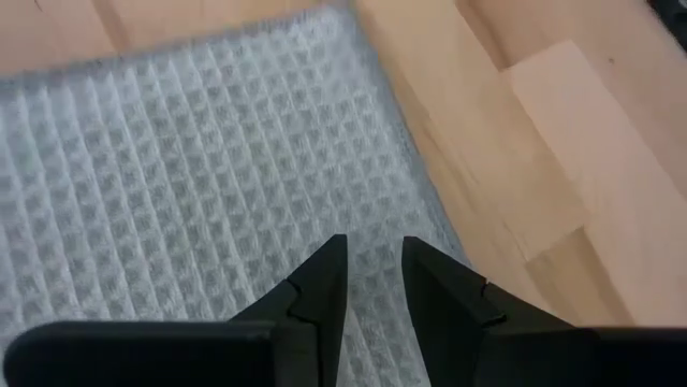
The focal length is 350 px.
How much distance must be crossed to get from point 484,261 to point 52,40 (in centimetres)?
14.9

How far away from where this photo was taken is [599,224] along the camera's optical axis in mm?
121

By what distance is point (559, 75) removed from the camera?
0.131 metres

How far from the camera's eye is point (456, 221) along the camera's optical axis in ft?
0.369

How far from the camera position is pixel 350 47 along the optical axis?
0.119 metres

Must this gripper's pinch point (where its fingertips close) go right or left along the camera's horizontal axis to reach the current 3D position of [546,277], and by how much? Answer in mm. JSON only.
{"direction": "right", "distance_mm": 56}

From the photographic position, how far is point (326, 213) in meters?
0.106

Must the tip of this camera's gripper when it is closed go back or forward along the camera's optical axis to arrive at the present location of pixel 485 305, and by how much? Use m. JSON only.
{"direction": "back", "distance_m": 0.046}

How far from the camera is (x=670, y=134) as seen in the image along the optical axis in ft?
0.437

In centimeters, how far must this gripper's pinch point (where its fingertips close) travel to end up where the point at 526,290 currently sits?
4.9

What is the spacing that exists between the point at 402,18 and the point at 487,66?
0.117 ft

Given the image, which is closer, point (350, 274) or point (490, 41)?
point (350, 274)

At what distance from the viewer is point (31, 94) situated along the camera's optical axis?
0.100 m

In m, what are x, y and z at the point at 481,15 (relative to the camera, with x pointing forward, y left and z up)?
(0.131, -0.051, 0.069)

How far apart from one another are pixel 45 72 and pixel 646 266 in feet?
0.670

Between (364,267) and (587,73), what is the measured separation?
11.5 centimetres

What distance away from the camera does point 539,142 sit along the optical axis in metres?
0.124

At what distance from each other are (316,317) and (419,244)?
0.045m

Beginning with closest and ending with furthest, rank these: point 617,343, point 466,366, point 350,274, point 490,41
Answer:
point 617,343, point 466,366, point 350,274, point 490,41

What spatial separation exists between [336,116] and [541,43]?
0.286ft

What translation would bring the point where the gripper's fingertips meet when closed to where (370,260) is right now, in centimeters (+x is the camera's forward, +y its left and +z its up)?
(-0.5, 0.3, 0.0)

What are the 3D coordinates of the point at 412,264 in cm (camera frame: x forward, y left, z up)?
(9.1, -1.7, -1.8)

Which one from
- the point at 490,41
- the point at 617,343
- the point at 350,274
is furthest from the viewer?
the point at 490,41

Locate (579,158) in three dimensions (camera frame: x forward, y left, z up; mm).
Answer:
(125, -84, 14)

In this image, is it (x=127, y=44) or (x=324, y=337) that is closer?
(x=324, y=337)

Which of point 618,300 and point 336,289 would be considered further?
point 618,300

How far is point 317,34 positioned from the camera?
0.388 ft
